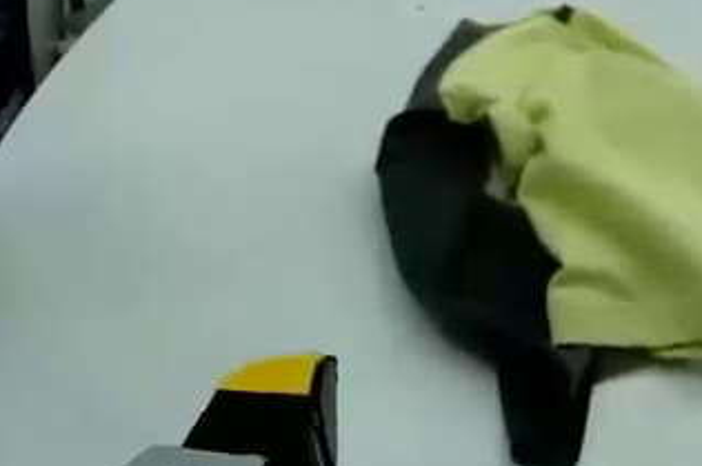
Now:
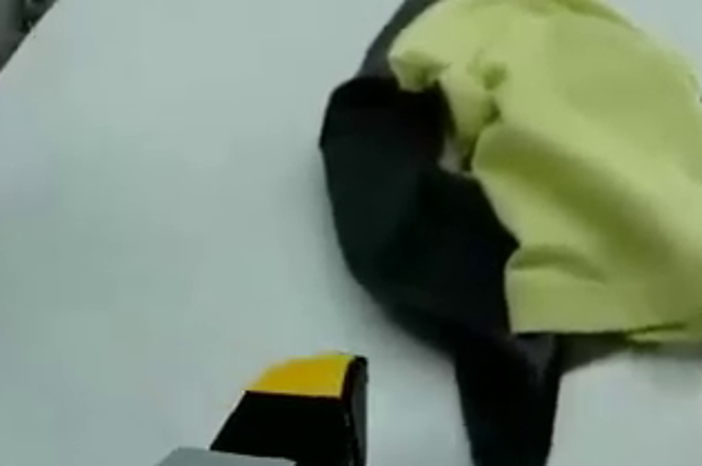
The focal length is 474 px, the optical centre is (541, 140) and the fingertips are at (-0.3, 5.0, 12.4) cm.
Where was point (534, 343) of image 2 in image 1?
[572, 353]
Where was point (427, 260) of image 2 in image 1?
[469, 278]
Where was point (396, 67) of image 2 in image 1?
[446, 100]
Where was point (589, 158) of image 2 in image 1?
[625, 189]
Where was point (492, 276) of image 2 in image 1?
[535, 293]
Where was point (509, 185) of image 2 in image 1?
[552, 212]
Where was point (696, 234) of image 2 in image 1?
out of view
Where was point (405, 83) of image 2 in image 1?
[455, 114]
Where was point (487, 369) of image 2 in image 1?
[528, 377]
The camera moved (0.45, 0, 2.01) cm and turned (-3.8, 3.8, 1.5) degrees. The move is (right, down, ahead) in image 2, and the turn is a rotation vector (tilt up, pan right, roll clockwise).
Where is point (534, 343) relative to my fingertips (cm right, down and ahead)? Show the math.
In image 1: (572, 353)
Lens distortion: too large to triangulate
Depth ≈ 15.3 cm
Right of the camera ≈ -0.2 cm
Down from the camera ≈ 7.0 cm
From the fingertips = (right, down, depth) - fingertips = (-0.2, 7.0, 15.3) - (-0.3, 5.0, 12.4) = (0.1, 2.0, 2.9) cm
Would the fingertips close on that exact spot? no
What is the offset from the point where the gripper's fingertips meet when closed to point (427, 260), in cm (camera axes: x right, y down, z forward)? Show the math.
In image 1: (469, 278)
Lens distortion: too large to triangulate
Depth ≈ 17.0 cm
Right of the camera ≈ -4.3 cm
Down from the camera ≈ 4.5 cm
From the fingertips = (right, down, depth) - fingertips = (-4.3, 4.5, 17.0) - (-0.3, 5.0, 12.4) = (-4.0, -0.5, 4.6) cm
Would the fingertips close on that exact spot? no
